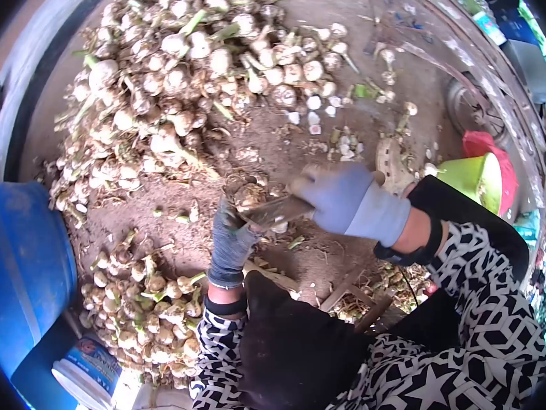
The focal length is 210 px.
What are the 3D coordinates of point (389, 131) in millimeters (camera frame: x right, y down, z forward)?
(387, -244, 591)

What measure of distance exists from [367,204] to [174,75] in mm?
388

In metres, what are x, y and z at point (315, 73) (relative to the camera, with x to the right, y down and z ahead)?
(0.109, -0.338, 0.456)

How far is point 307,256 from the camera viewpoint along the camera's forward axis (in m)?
0.601

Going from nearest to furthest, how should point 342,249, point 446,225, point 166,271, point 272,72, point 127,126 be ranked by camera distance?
1. point 446,225
2. point 127,126
3. point 272,72
4. point 166,271
5. point 342,249

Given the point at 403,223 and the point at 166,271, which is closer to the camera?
the point at 403,223

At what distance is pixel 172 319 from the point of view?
1.488 feet

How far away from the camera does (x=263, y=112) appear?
531 mm

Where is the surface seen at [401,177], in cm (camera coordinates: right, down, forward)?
(36.4, -7.8, 51.4)

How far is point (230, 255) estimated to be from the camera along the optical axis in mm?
291

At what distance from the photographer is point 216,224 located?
304 millimetres

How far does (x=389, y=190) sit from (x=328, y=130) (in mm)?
245

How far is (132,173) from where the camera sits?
406mm

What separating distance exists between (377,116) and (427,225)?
510mm

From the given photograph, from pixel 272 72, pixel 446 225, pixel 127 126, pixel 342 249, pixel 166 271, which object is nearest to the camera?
pixel 446 225

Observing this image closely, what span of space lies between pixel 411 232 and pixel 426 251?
3.6cm

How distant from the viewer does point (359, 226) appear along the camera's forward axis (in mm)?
231

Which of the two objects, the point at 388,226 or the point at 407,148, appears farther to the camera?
the point at 407,148

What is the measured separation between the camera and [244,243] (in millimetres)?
283

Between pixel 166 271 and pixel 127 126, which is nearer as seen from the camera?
pixel 127 126

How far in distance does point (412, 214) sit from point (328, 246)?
16.02 inches

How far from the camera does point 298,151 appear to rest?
554 mm

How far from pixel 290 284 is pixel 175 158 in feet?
1.451
